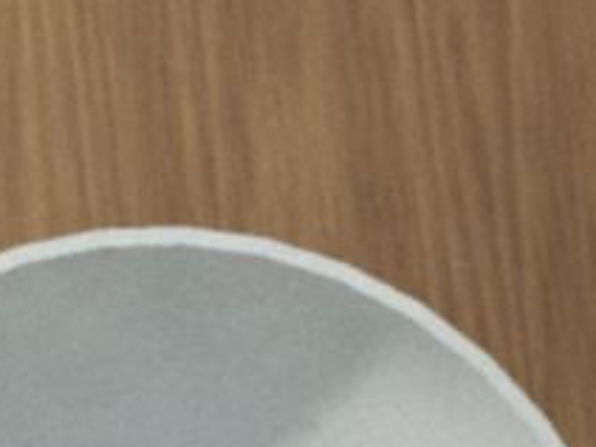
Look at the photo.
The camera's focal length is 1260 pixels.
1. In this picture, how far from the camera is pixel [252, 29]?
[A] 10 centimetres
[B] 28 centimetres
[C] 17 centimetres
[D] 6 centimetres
B
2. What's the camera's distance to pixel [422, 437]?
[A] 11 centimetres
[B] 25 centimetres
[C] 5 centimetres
B
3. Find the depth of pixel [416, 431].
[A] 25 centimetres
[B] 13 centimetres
A
